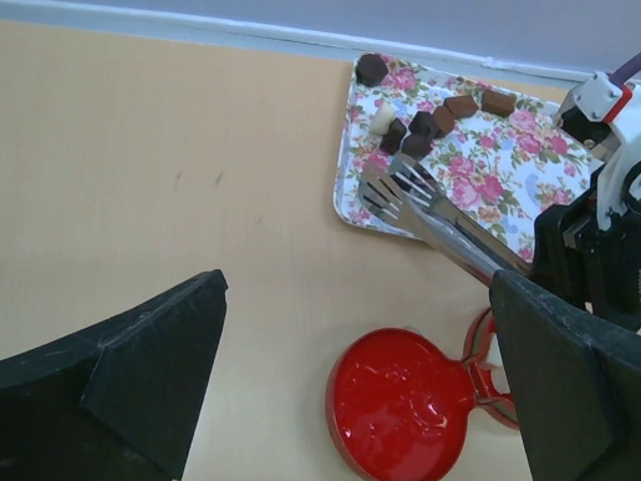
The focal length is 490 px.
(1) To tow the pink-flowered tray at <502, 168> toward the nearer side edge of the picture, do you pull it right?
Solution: Yes
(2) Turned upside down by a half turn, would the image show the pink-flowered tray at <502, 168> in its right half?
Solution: No
